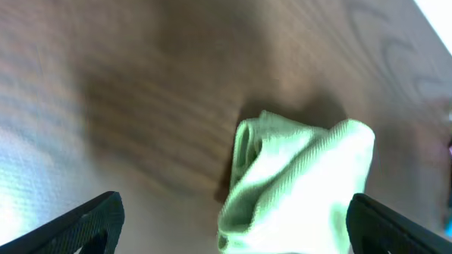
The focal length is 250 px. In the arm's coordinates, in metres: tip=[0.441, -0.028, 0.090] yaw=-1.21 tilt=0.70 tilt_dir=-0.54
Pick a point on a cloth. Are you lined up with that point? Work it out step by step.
Cloth: pixel (302, 163)
Going straight down, the gripper lands at: (155, 158)
Offset right in the image ≈ 0.092 m
Offset up in the image ≈ -0.003 m
Image right, in the arm's axes = (cos(yaw), sin(yaw)) = (cos(-1.21), sin(-1.21)) = (0.353, -0.936)
Image up, in the arm's axes = (-sin(yaw), cos(yaw)) = (0.936, 0.353)
Move = offset right · image right + offset up · image up = 0.092 · (0.353, -0.936) + (-0.003) · (0.936, 0.353) = (0.030, -0.087) m
Target = tip + move = (0.441, -0.028) + (0.030, -0.087) = (0.471, -0.115) m
Length of the move = √(0.030² + (-0.087)²) = 0.092 m
Lined up (within 0.02 m)? 0.092 ≥ 0.02, so no
